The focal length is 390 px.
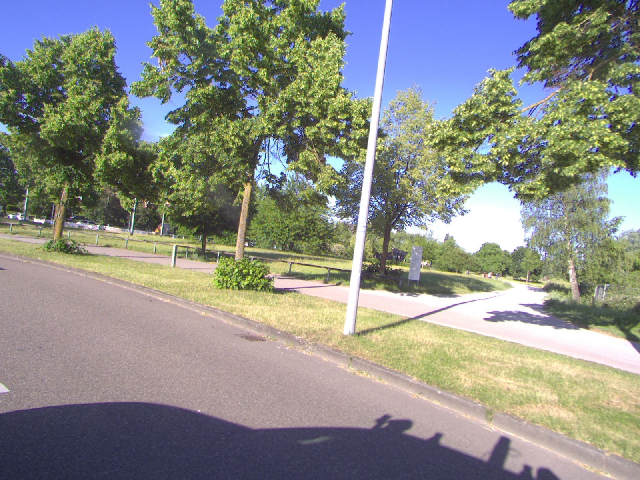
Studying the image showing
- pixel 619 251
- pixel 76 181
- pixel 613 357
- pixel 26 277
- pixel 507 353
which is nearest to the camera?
pixel 507 353

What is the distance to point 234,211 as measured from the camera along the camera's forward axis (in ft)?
77.6

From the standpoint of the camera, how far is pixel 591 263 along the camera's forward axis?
30071 millimetres

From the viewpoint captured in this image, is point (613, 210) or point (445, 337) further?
point (613, 210)

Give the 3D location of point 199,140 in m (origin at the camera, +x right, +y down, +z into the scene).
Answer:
(-3.32, -2.62, 10.83)

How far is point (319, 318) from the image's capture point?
28.9 feet

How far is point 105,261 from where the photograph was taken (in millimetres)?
16026

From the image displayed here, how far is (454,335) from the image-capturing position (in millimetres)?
8890

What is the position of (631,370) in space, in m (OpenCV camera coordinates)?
(5.85, 2.36, 7.45)

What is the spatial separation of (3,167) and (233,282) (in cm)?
9339

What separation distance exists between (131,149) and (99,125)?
161 centimetres

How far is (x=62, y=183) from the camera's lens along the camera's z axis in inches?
733

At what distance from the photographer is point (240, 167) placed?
10814 mm

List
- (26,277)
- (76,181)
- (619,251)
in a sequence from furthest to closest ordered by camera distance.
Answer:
1. (619,251)
2. (76,181)
3. (26,277)

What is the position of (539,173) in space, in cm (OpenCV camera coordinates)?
(374, -109, 683)

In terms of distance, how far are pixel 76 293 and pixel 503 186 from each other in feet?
29.0

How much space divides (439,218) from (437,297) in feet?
10.8

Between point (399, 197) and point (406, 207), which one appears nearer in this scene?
point (399, 197)

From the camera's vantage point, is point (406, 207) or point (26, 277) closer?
point (26, 277)

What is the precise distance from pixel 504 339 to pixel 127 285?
30.6 ft

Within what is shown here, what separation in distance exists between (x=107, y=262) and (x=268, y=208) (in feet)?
114

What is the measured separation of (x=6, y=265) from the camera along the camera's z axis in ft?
37.6

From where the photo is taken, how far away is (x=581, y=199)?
1171 inches
